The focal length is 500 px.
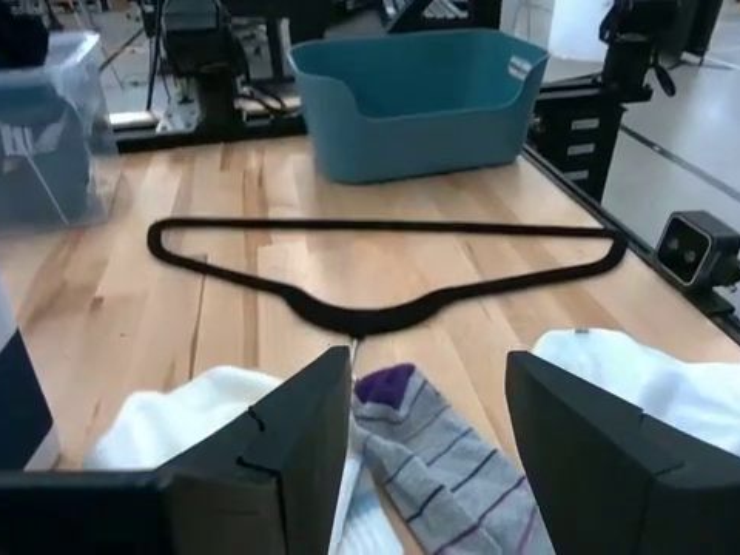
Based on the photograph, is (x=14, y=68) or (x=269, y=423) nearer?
(x=269, y=423)

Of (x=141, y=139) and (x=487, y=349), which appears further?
(x=141, y=139)

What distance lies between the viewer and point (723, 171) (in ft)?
7.636

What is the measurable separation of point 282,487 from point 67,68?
0.490 metres

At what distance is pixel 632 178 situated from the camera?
2.350 meters

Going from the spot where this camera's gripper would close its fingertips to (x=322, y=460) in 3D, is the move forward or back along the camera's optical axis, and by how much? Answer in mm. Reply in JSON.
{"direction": "back", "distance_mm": 29}

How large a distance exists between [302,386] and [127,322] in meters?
0.337

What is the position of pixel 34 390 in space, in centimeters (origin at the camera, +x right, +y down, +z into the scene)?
(-16.7, 5.6, 25.0)

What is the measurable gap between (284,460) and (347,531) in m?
0.194

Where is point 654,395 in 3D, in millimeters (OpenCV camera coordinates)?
(164, 68, 281)

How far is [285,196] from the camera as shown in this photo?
1.780 feet

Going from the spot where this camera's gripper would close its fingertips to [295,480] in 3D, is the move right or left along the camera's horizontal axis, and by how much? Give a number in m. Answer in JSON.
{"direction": "left", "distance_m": 0.023}

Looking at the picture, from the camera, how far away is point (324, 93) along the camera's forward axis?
494 mm

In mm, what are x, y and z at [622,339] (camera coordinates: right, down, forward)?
(165, 41, 320)

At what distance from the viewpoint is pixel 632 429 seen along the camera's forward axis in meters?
0.068

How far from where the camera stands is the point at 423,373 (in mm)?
323

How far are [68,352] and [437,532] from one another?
0.278 m

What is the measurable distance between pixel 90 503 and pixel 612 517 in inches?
2.44

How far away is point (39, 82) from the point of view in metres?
0.417

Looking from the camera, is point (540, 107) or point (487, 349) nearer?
point (487, 349)

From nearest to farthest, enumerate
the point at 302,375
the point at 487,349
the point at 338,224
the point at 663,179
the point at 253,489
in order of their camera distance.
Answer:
the point at 253,489 → the point at 302,375 → the point at 487,349 → the point at 338,224 → the point at 663,179

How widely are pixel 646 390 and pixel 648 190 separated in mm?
2296

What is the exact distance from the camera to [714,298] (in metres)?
0.359

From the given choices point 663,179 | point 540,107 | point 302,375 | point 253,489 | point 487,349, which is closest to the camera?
point 253,489

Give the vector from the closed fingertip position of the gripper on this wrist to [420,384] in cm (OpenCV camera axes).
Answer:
(1.6, 4.2, 18.2)

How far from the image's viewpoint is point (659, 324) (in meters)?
0.351

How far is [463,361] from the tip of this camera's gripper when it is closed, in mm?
231
